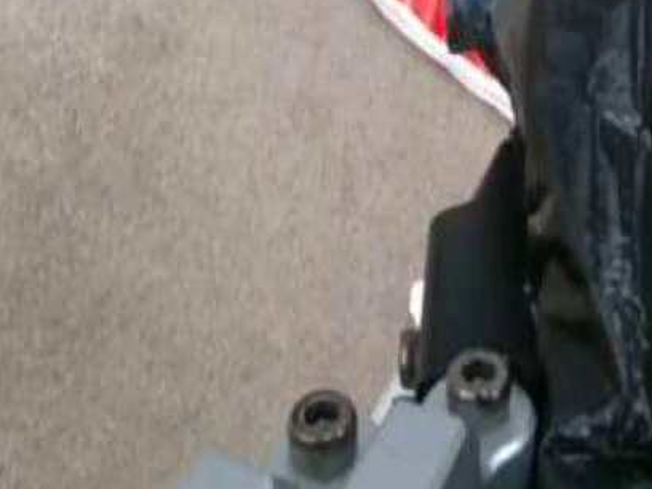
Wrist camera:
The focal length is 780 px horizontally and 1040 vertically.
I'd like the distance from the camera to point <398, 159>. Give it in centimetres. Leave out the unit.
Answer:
54.1
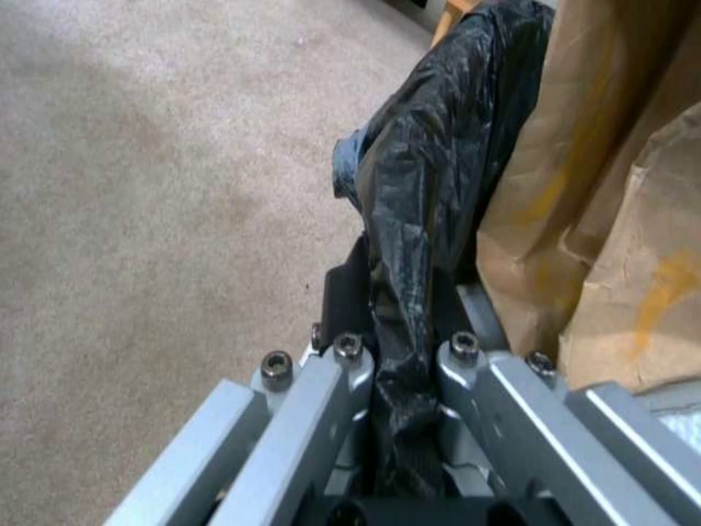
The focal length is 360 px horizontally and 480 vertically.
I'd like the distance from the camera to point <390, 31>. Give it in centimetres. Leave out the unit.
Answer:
118.9
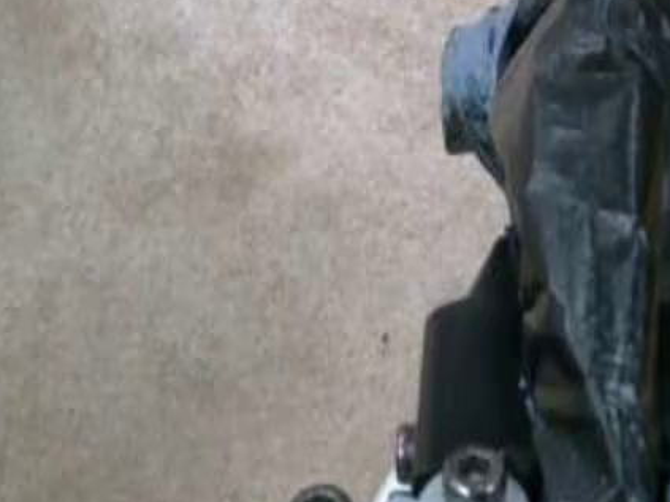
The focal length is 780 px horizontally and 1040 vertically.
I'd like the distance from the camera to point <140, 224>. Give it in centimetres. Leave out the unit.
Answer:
57.6
